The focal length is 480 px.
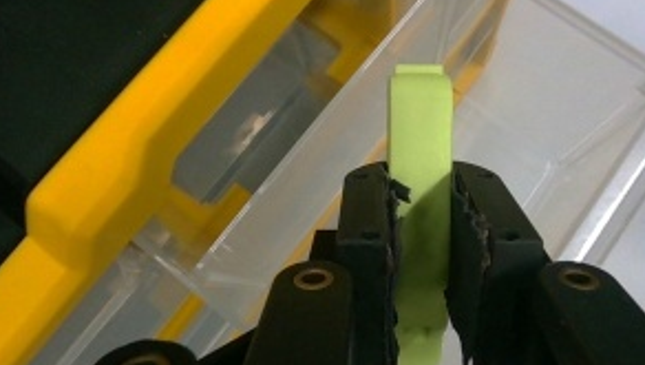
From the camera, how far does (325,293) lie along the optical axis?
0.224 ft

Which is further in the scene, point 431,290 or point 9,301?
point 9,301

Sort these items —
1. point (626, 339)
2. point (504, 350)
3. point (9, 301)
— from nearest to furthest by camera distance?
point (626, 339), point (504, 350), point (9, 301)

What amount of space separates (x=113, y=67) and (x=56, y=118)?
16mm

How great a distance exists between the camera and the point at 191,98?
0.114 meters

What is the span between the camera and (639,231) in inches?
14.82

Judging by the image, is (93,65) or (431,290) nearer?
(431,290)

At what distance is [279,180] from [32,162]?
5.5 centimetres

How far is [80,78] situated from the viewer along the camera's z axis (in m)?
0.112

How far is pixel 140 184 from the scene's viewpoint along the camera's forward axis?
0.364ft

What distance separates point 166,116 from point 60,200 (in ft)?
0.092

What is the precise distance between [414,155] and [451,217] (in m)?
0.014

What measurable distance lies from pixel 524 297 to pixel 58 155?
99 mm

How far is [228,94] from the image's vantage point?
0.405ft

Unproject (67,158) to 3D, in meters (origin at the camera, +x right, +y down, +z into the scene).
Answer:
(-0.055, -0.005, 0.109)

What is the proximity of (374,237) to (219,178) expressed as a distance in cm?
14.5

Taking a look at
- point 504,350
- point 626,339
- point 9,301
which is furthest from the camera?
point 9,301

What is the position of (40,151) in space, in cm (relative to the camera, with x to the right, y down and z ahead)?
(-6.0, -0.7, 11.0)

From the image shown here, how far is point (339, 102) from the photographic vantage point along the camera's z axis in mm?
129

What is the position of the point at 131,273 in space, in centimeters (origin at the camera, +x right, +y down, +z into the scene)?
(-4.9, 2.3, 12.8)

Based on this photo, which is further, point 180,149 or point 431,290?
point 180,149

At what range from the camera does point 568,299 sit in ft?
0.206

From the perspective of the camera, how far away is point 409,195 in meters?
0.085
